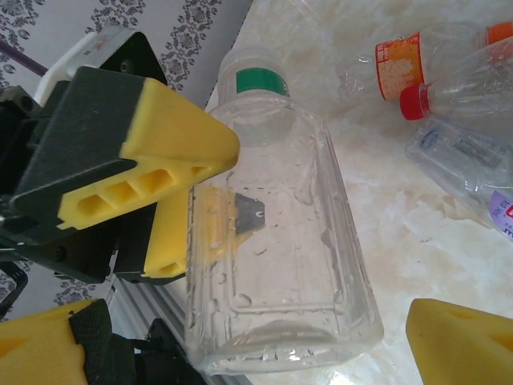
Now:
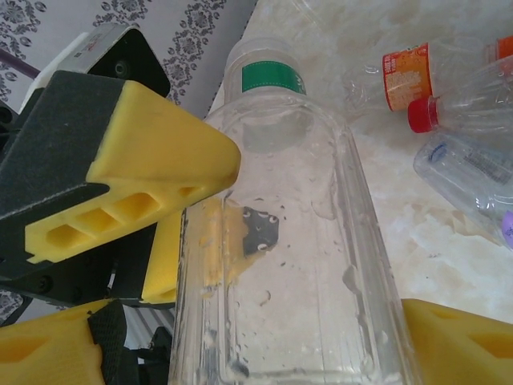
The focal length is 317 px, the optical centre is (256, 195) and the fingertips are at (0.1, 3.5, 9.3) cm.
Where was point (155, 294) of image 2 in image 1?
[155, 269]
